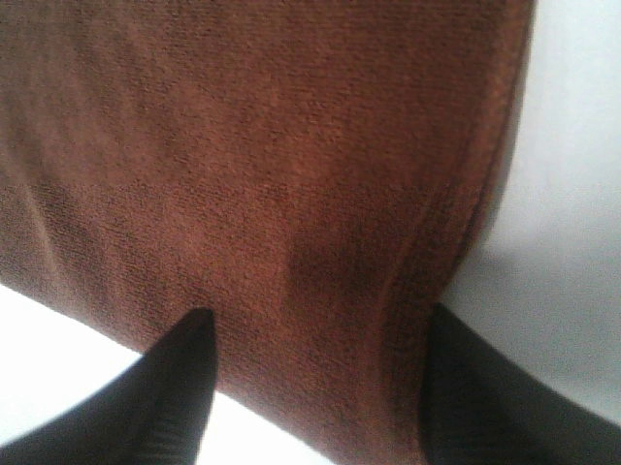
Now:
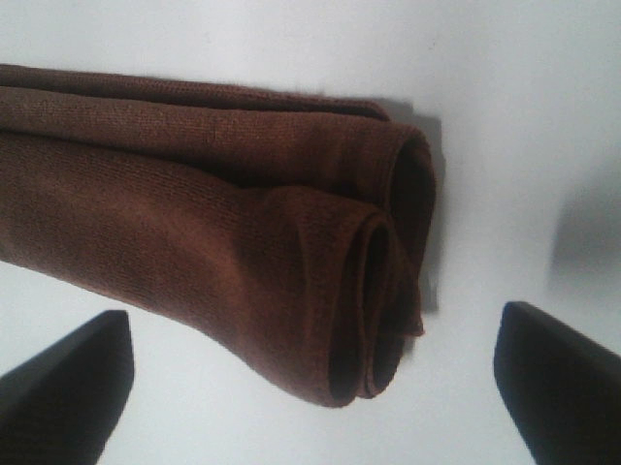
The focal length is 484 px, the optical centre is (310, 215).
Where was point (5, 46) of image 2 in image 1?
out of view
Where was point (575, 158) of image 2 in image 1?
out of view
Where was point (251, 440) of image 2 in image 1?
out of view
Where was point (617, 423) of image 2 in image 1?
on the gripper
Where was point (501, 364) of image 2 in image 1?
on the gripper
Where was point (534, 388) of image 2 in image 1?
on the gripper
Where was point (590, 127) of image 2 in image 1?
out of view
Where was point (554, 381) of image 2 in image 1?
on the gripper
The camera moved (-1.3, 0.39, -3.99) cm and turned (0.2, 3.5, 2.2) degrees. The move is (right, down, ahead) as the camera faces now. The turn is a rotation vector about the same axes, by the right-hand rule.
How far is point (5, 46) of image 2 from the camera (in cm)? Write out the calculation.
Same point in image 1: out of view, so can't triangulate
Depth by eye: about 23.7 cm
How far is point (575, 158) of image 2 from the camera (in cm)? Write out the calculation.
Same point in image 1: out of view, so can't triangulate
Depth by eye: about 14.1 cm
